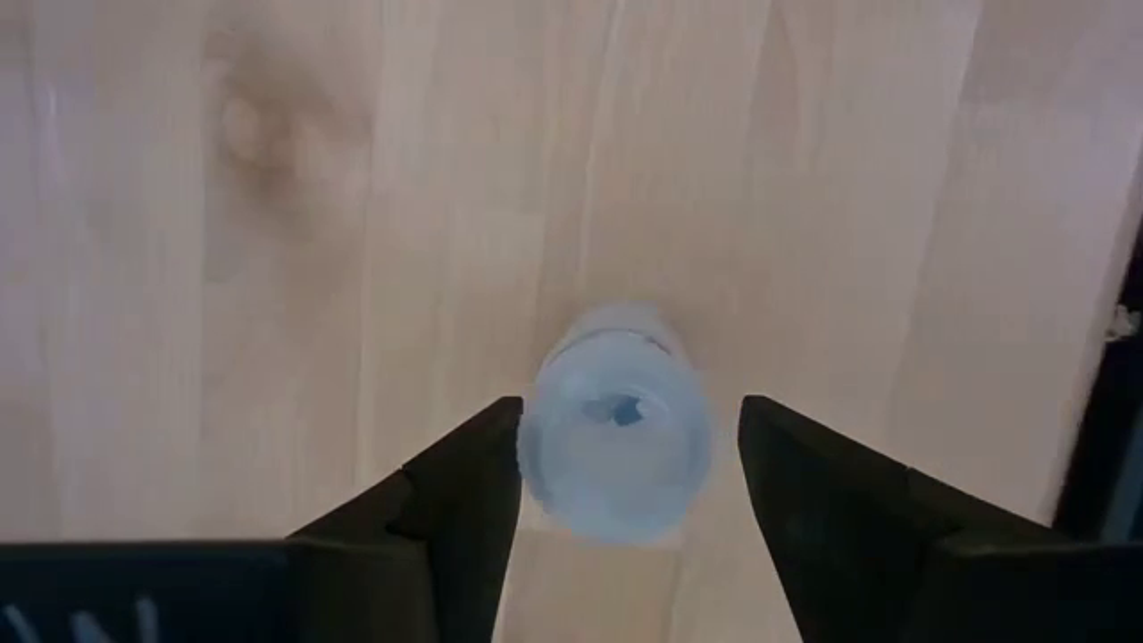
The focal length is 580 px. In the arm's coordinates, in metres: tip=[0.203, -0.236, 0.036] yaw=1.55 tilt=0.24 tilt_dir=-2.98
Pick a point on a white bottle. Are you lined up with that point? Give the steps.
White bottle: at (613, 447)
Spot straight below the gripper: (629, 428)
Error right in the picture ≈ -0.003 m
Error up in the picture ≈ 0.002 m
Picture right, in the arm's axes = (cos(yaw), sin(yaw)) = (cos(1.55), sin(1.55)) = (0.021, 1.000)
Picture up, in the arm's axes = (-sin(yaw), cos(yaw)) = (-1.000, 0.021)
Move = error right × picture right + error up × picture up = -0.003 × (0.021, 1.000) + 0.002 × (-1.000, 0.021) = (-0.002, -0.003) m
New position = tip + move = (0.203, -0.236) + (-0.002, -0.003) = (0.201, -0.239) m
Distance to move = √((-0.002)² + (-0.003)²) = 0.004 m
Lined up (within 0.02 m)? 0.004 < 0.02, so yes
